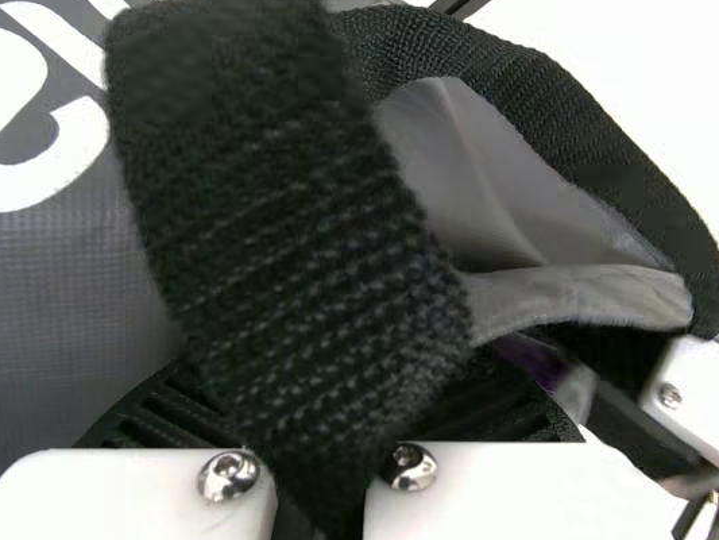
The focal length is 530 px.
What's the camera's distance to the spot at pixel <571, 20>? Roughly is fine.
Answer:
0.44 metres
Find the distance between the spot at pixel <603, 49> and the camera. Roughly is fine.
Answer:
0.48 metres
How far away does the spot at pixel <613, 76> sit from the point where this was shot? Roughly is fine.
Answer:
0.53 metres
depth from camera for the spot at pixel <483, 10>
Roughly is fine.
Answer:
0.42 metres
